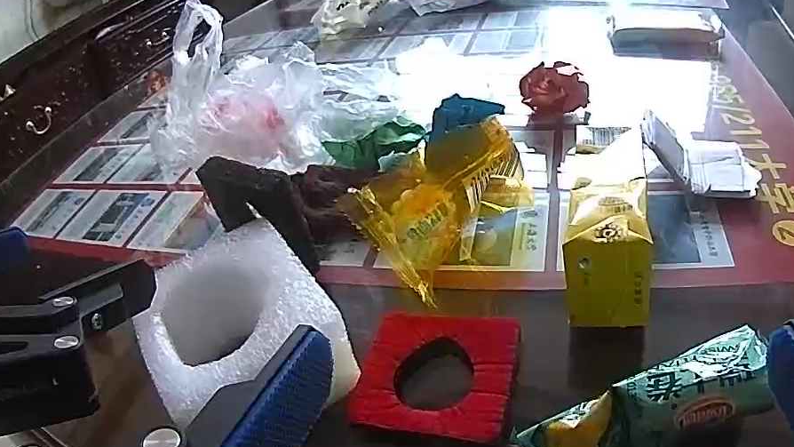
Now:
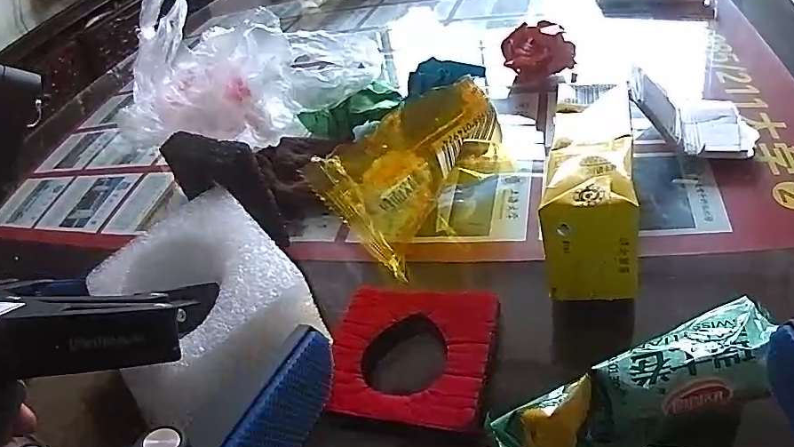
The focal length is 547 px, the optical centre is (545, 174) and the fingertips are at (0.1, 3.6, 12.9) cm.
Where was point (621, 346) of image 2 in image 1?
[636, 368]
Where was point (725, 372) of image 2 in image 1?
[728, 391]
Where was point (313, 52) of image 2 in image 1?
[339, 84]
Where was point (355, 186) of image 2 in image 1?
[387, 216]
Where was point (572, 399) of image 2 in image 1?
[594, 413]
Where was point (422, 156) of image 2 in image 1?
[450, 191]
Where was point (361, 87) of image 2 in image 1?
[387, 120]
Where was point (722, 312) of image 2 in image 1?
[726, 338]
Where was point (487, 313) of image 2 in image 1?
[510, 337]
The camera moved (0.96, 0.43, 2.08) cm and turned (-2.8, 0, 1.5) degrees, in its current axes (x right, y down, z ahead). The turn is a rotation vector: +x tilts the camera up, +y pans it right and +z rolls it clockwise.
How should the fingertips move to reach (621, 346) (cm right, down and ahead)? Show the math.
Same point in image 1: (636, 368)
Lens distortion: too large to triangulate
Estimated depth ≈ 20.9 cm
Right of the camera ≈ 3.0 cm
Down from the camera ≈ 6.9 cm
Offset = (right, down, depth) - fingertips = (3.0, 6.9, 20.9) - (0.1, 3.6, 12.9) = (2.9, 3.3, 8.0) cm
Would closing now pinch that exact spot? no
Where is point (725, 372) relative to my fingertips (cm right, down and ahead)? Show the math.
Same point in image 1: (728, 391)
Lens distortion: too large to triangulate
Estimated depth ≈ 13.1 cm
Right of the camera ≈ 4.7 cm
Down from the camera ≈ 5.2 cm
Offset = (right, down, depth) - fingertips = (4.7, 5.2, 13.1) - (0.1, 3.6, 12.9) = (4.6, 1.6, 0.2) cm
Would closing now pinch that exact spot? maybe
